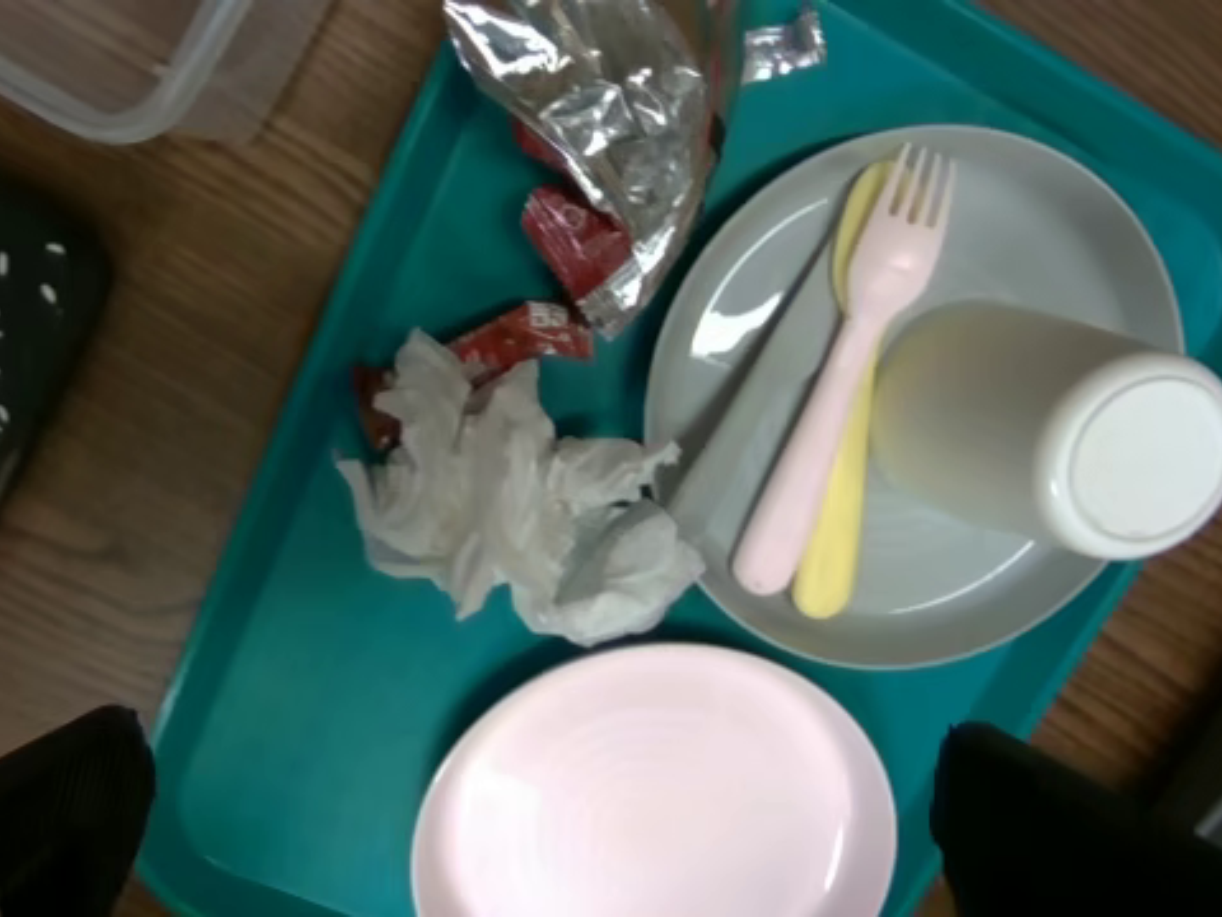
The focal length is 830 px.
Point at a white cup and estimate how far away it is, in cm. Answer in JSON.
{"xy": [1060, 431], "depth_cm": 21.3}
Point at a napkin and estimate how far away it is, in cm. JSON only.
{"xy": [500, 505], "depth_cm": 24.8}
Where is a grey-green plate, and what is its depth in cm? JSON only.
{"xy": [1047, 245], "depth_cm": 28.2}
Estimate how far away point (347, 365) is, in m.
0.280
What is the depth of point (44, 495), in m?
0.293
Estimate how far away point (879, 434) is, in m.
0.289
